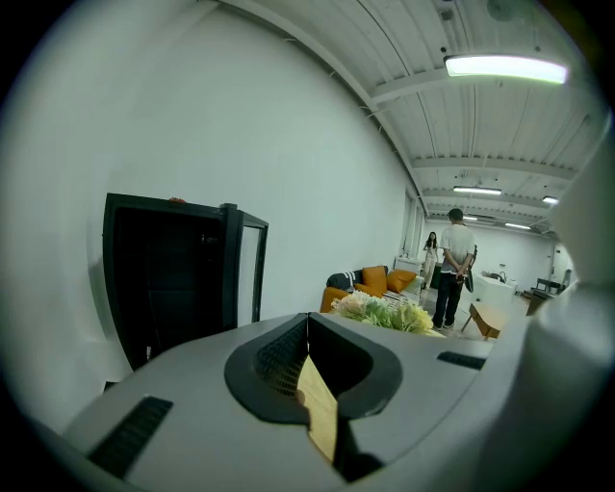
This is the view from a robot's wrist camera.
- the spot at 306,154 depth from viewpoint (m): 1.0
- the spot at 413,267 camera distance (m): 2.5
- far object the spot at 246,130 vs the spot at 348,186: spot at 348,186
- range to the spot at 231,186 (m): 0.7
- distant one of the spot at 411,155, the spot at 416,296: spot at 411,155
